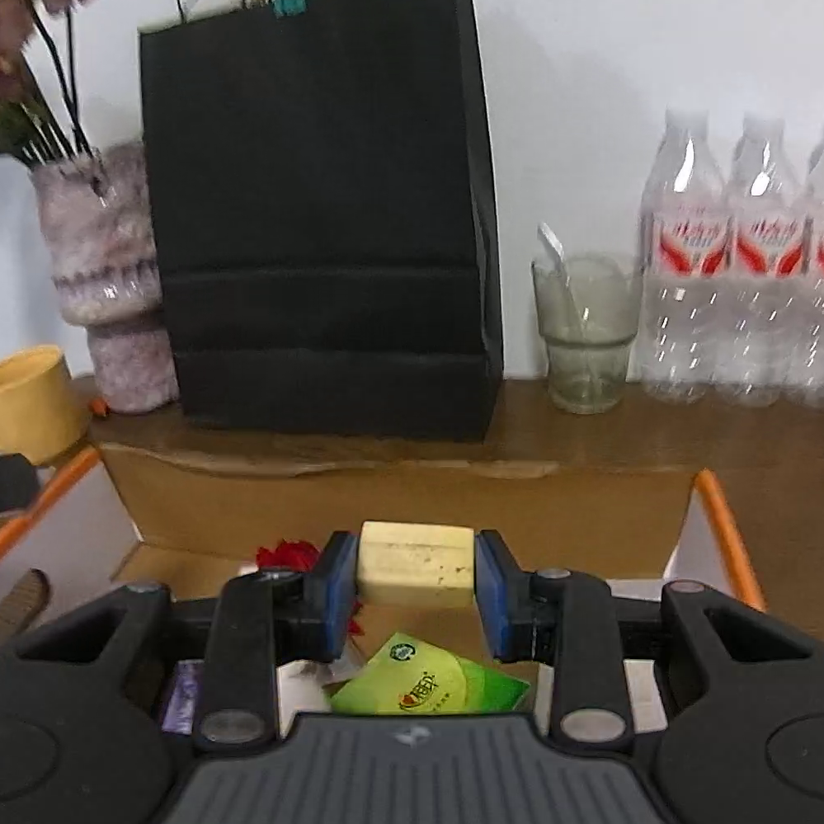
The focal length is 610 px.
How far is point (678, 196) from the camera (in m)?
0.40
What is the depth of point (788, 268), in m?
0.39
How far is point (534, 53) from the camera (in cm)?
41.7
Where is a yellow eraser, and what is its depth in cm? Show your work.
Pixel: (407, 563)
Endpoints: (413, 605), (419, 523)
Size in the image = sqrt((419 - 413)^2 + (605 - 523)^2) = 82 px
Actual size: about 1.8 cm
Depth = focal length * actual size / size in the image = 610 * 1.8 / 82 = 13.4 cm
